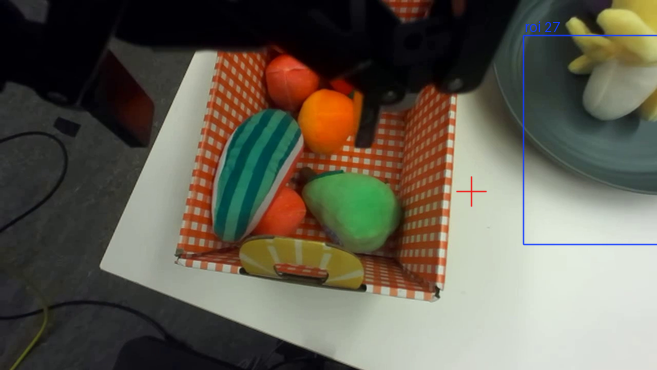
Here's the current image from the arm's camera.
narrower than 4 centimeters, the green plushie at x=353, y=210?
no

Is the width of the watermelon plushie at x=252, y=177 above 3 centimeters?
yes

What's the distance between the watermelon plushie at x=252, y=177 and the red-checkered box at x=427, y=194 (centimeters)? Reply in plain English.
Straight-line distance, the watermelon plushie at x=252, y=177 to the red-checkered box at x=427, y=194: 12.9 centimeters.

